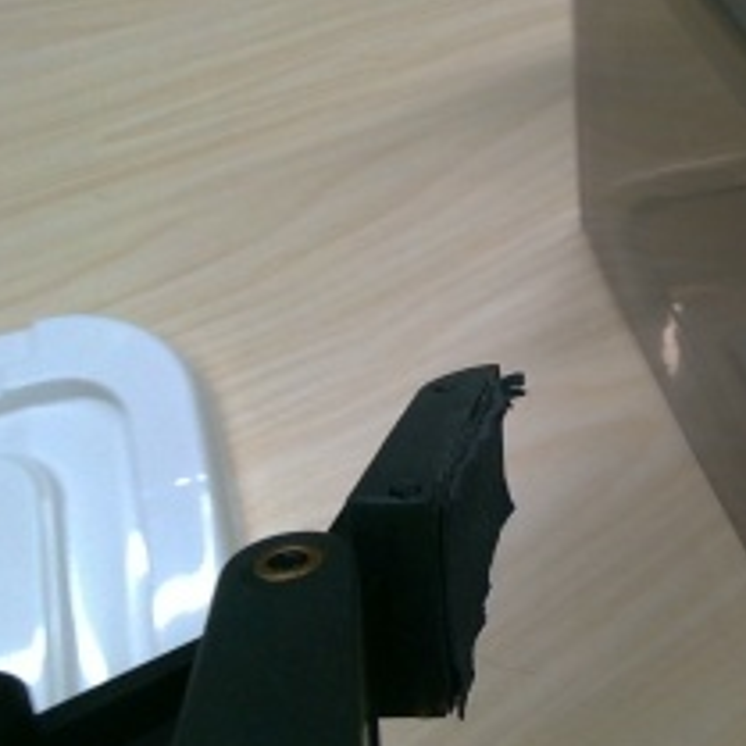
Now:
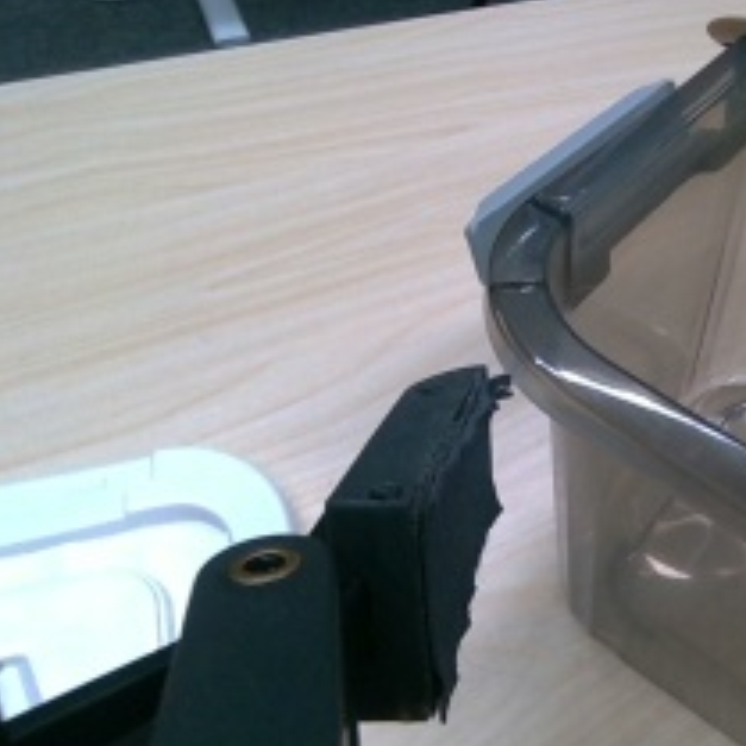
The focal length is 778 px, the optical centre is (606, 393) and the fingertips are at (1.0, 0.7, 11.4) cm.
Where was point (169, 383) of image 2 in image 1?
[59, 249]
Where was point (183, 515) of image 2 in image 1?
[71, 392]
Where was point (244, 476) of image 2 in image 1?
[144, 347]
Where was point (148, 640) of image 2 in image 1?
[31, 534]
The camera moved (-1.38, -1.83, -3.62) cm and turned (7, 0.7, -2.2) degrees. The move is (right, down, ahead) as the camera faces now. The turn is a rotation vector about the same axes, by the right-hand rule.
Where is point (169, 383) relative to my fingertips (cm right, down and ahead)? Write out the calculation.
In image 1: (59, 249)
Lens distortion: small
Without the rotation = (59, 249) rotated by (-7, -0.7, 2.2) degrees = (58, 324)
Shift in x = 58 - 169 = -111 px
Pixels from centre = 58 - 606 = -548 px
Depth = (focal length * move right - pixels from centre * move ahead) / shift = (778 * (-1.38) - (-548) * (-3.62)) / (-111) = (-1073.64 - 1983.76) / (-111) = -3057.4 / (-111) = 27.5 cm
Right of the camera ≈ -15.6 cm
Down from the camera ≈ -0.3 cm
From the fingertips = (right, down, depth) - fingertips = (-15.6, -0.3, 27.5) - (1.0, 0.7, 11.4) = (-16.6, -1.0, 16.1) cm
Between the fingers? no
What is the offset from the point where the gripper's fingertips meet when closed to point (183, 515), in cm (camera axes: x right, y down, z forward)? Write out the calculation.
In image 1: (71, 392)
Lens distortion: small
Without the rotation = (71, 392) rotated by (-7, -0.7, 2.2) degrees = (52, 467)
Shift in x = 52 - 183 = -131 px
Pixels from centre = 52 - 606 = -554 px
Depth = (focal length * move right - pixels from centre * move ahead) / shift = (778 * (-1.38) - (-554) * (-3.62)) / (-131) = (-1073.64 - 2005.48) / (-131) = -3079.12 / (-131) = 23.5 cm
Right of the camera = (x - centre x) * depth / focal length = (183 - 606) * 23.5 / 778 = -12.8 cm
Down from the camera = (y - centre y) * depth / focal length = (515 - 393) * 23.5 / 778 = 3.7 cm
From the fingertips = (right, down, depth) - fingertips = (-12.8, 3.7, 23.5) - (1.0, 0.7, 11.4) = (-13.8, 3.0, 12.1) cm
Between the fingers? no
